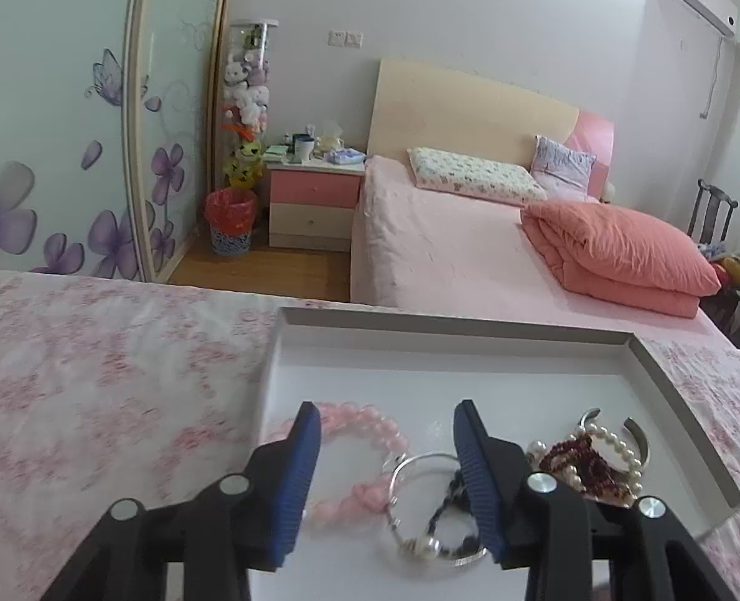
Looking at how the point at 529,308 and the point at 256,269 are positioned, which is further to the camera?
the point at 256,269

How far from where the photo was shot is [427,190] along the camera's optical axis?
5.373 feet

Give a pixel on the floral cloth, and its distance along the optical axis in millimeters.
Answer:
[66,411], 192 millimeters

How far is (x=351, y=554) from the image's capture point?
15.9 centimetres

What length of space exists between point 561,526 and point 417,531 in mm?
140

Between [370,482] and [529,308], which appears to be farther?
[529,308]

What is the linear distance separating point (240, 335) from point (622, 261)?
3.682ft

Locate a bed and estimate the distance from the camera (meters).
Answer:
(452, 249), 1.189 meters

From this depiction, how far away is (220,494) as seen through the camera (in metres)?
0.070

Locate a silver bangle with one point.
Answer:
(421, 461)

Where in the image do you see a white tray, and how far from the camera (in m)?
(676,405), 0.239 m

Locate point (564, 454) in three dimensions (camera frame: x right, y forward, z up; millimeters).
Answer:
(126, 211, -99)

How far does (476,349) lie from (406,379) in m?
0.066

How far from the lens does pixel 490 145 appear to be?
1.938 meters

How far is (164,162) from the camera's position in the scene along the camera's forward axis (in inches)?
55.46

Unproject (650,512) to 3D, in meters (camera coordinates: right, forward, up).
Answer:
(0.060, 0.056, -0.045)

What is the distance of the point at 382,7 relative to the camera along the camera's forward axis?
1.575m

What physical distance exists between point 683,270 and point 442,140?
1.388 metres

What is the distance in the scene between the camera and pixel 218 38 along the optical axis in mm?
1555

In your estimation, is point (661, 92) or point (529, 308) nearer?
point (529, 308)

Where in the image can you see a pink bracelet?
[371, 430]

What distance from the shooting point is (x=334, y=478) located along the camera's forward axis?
0.639 ft

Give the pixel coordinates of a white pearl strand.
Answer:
(620, 442)
